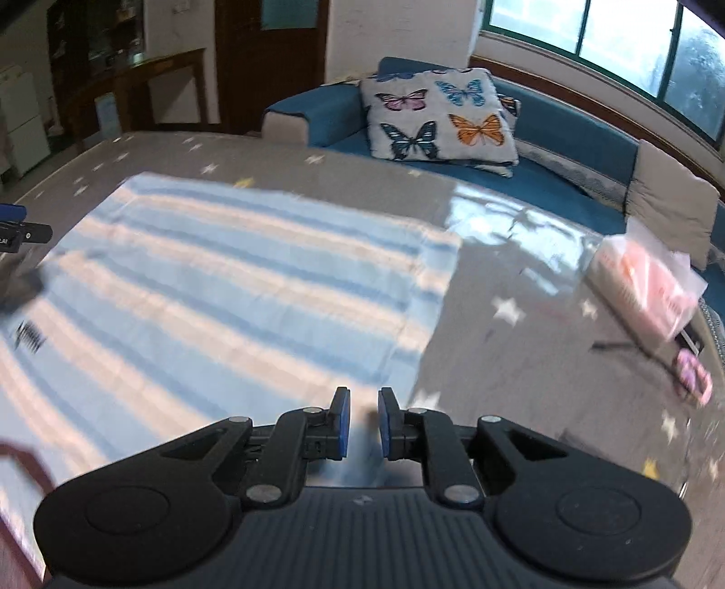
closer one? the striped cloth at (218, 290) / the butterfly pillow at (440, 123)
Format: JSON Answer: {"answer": "striped cloth"}
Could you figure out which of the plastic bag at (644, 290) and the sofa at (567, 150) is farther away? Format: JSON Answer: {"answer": "sofa"}
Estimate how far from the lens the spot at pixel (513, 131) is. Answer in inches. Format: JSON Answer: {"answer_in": 51.7}
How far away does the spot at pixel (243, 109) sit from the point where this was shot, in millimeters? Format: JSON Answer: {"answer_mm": 2062}
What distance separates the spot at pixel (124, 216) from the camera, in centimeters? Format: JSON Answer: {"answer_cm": 30.7}
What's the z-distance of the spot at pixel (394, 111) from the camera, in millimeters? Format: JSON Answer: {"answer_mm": 1176}
